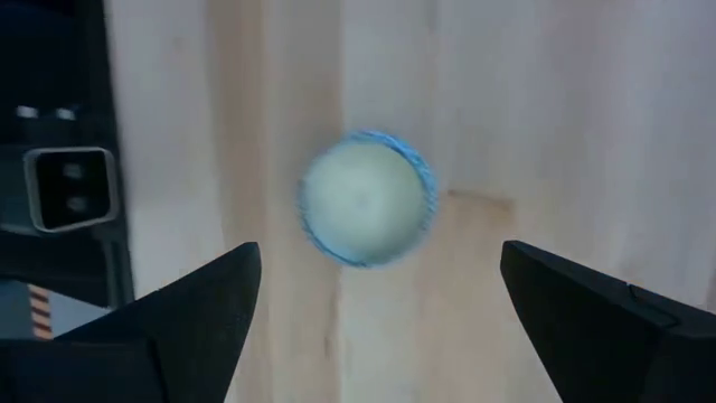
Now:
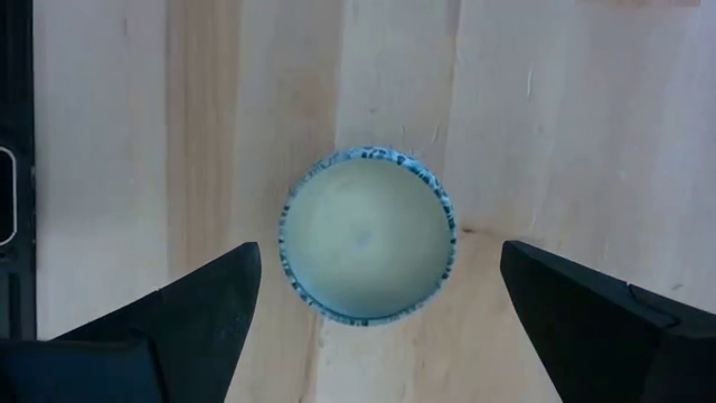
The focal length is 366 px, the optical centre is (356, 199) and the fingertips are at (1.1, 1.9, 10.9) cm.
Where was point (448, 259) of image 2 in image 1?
[425, 214]
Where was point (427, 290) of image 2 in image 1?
[411, 238]
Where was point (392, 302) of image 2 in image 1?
[387, 250]
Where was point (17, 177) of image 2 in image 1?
[114, 171]
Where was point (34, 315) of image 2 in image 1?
[129, 272]
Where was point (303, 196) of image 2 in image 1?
[317, 173]
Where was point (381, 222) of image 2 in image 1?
[376, 191]
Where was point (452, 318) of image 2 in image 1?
[440, 265]
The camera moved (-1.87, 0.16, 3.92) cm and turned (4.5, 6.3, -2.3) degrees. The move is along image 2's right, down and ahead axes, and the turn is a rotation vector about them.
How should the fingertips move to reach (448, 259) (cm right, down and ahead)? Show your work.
In image 1: (425, 214)
Lens distortion: small
Without the rotation = (425, 214) rotated by (-4.5, -6.3, 2.3) degrees = (383, 244)
Parallax in x = 383 - 448 = -65 px
Pixels from centre = 383 - 356 = 27 px
Depth = (focal length × move right - pixels from centre × move ahead) / parallax = (366 × (-1.87) - 27 × 3.92) / (-65) = (-684.42 - 105.84) / (-65) = -790.26 / (-65) = 12.2 cm
Right of the camera = (x - centre x) × depth / focal length = (448 - 356) × 12.2 / 366 = 3.1 cm
Down from the camera = (y - centre y) × depth / focal length = (259 - 199) × 12.2 / 366 = 2.0 cm
Offset = (right, down, depth) - fingertips = (3.1, 2.0, 12.2) - (1.1, 1.9, 10.9) = (2.0, 0.1, 1.3) cm
Between the fingers? maybe
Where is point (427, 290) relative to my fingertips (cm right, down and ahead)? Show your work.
In image 1: (411, 238)
Lens distortion: small
Without the rotation = (411, 238) rotated by (-4.5, -6.3, 2.3) degrees = (369, 268)
Parallax in x = 369 - 427 = -58 px
Pixels from centre = 369 - 356 = 13 px
Depth = (focal length × move right - pixels from centre × move ahead) / parallax = (366 × (-1.87) - 13 × 3.92) / (-58) = (-684.42 - 50.96) / (-58) = -735.38 / (-58) = 12.7 cm
Right of the camera = (x - centre x) × depth / focal length = (427 - 356) × 12.7 / 366 = 2.5 cm
Down from the camera = (y - centre y) × depth / focal length = (290 - 199) × 12.7 / 366 = 3.2 cm
Offset = (right, down, depth) - fingertips = (2.5, 3.2, 12.7) - (1.1, 1.9, 10.9) = (1.4, 1.3, 1.8) cm
Between the fingers? no
